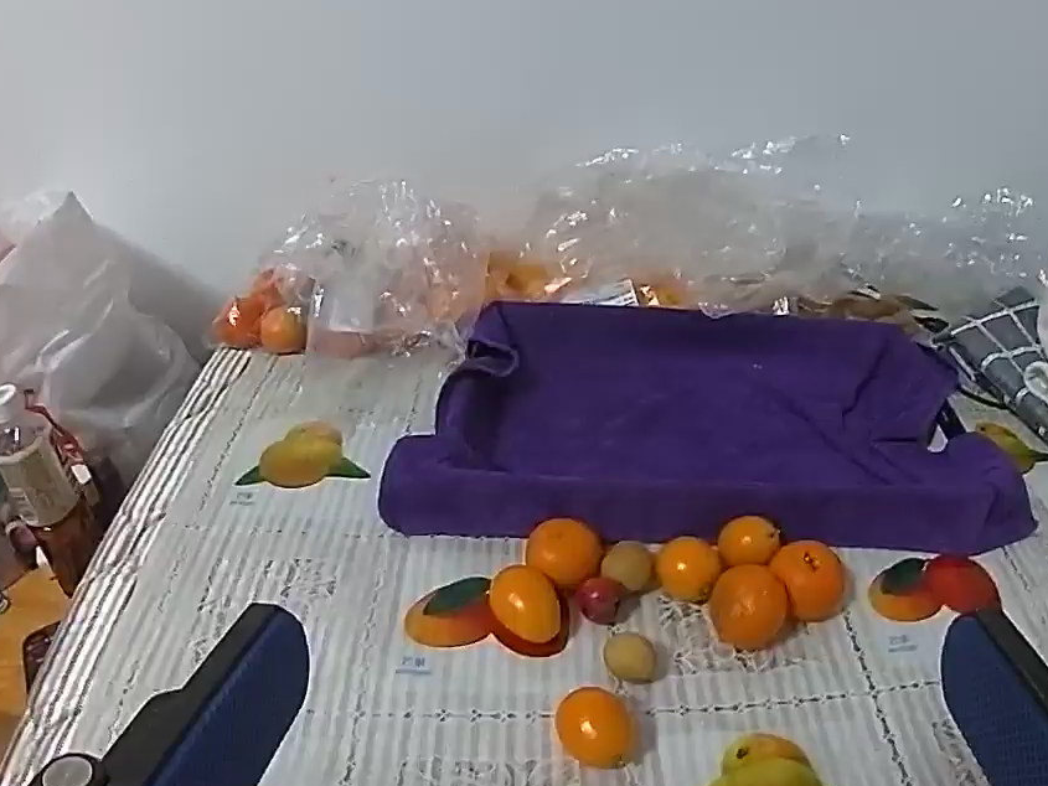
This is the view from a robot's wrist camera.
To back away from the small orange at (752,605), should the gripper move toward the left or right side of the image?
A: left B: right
A
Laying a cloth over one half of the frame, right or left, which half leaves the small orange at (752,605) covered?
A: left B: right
B
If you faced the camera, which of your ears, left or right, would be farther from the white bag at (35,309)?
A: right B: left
B
